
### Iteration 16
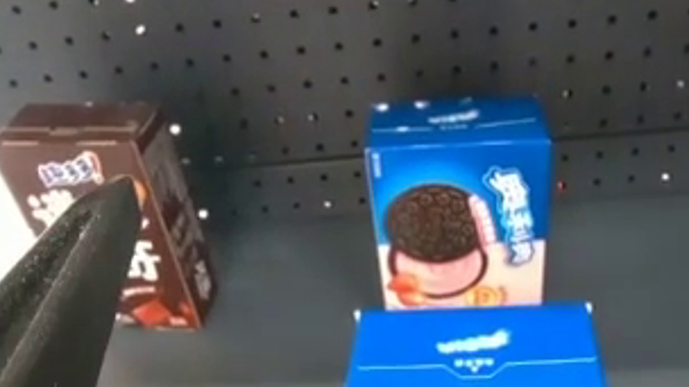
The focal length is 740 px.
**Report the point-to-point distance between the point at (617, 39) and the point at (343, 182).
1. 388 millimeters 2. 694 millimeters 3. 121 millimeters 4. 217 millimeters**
4.

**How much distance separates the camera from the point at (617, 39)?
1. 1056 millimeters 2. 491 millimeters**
2.


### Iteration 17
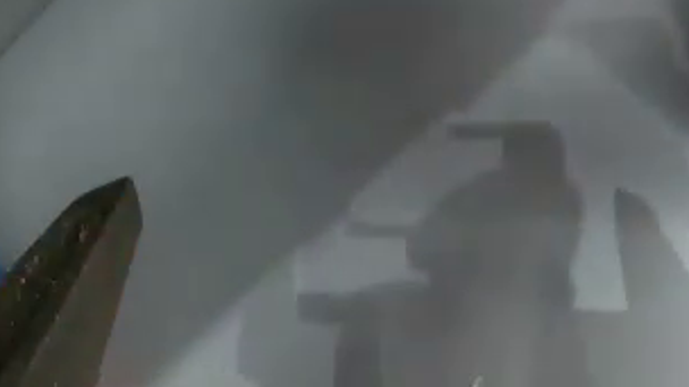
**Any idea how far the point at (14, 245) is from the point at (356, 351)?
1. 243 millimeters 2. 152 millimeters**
2.

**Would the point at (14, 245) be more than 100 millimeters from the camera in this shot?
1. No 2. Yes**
2.

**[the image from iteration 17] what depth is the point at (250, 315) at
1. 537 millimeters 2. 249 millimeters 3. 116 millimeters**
2.

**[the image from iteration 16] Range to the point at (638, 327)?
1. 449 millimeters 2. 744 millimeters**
1.

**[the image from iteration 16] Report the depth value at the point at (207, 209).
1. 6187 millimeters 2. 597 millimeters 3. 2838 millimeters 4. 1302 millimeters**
2.

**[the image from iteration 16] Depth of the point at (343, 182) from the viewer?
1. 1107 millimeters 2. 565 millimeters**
2.

